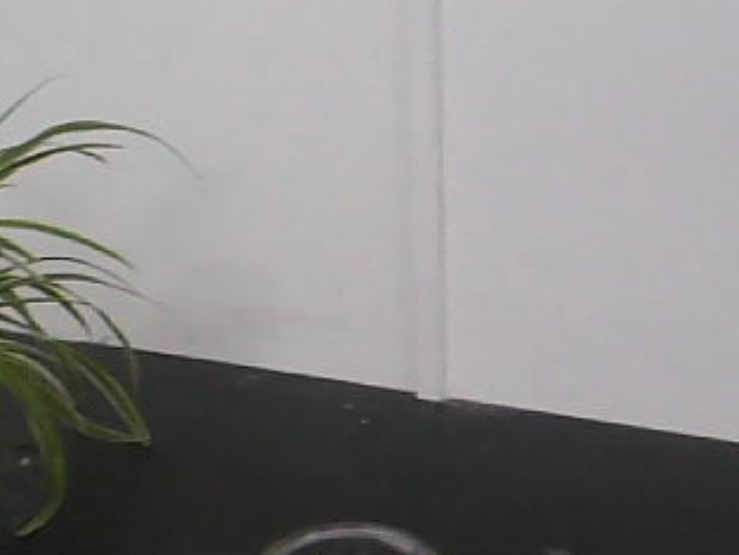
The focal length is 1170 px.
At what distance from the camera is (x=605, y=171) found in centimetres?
104.7

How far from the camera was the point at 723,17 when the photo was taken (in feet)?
3.190

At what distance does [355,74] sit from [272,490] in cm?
40.3

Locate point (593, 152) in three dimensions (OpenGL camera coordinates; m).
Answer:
(0.199, 0.111, -1.046)

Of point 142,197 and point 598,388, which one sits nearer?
point 598,388

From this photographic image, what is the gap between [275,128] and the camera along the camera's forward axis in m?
1.168

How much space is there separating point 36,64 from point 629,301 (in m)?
0.676

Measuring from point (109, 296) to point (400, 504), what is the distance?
50.6 centimetres

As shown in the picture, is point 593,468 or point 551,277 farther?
point 551,277

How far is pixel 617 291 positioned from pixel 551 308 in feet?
0.214

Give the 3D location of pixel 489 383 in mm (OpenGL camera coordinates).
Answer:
(120, -106, -1154)

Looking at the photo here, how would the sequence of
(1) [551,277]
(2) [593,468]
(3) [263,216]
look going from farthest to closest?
(3) [263,216]
(1) [551,277]
(2) [593,468]

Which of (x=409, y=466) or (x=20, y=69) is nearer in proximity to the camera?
(x=409, y=466)

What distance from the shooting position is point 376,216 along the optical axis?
1.151 metres

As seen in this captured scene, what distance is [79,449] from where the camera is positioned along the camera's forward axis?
1069mm

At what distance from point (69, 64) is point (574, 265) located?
577mm

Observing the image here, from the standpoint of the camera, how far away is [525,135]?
42.05 inches

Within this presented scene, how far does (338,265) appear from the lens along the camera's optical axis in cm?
118.4

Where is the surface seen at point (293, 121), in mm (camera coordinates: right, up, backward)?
(-74, 154, -1158)

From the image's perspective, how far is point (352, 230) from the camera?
3.824 feet

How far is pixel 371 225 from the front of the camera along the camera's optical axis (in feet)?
3.794

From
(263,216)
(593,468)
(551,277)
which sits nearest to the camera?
(593,468)

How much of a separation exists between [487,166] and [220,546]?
1.417 feet
